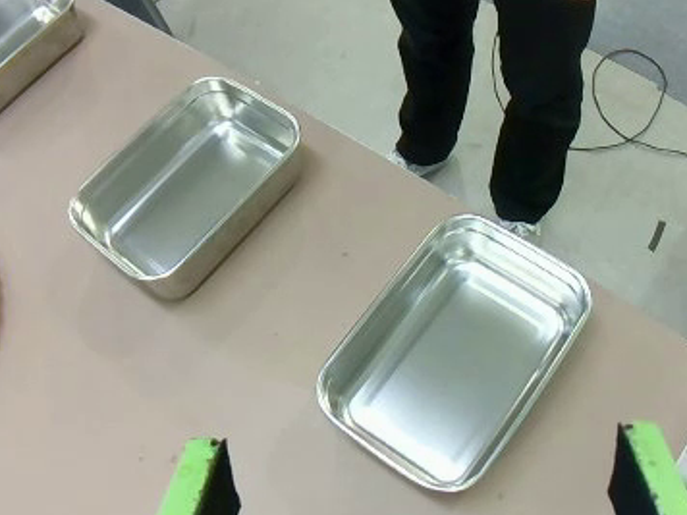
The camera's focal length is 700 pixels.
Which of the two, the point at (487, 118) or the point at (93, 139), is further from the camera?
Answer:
point at (487, 118)
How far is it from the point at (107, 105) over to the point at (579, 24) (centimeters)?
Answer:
72.6
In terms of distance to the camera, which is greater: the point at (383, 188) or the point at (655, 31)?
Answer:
point at (655, 31)
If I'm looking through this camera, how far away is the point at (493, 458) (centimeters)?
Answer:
42.9
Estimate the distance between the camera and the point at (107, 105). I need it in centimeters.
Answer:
67.3
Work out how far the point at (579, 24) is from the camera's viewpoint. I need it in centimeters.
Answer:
100.5
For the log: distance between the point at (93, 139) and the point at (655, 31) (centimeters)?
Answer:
177.8
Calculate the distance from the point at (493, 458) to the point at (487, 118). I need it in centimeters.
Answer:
140.5
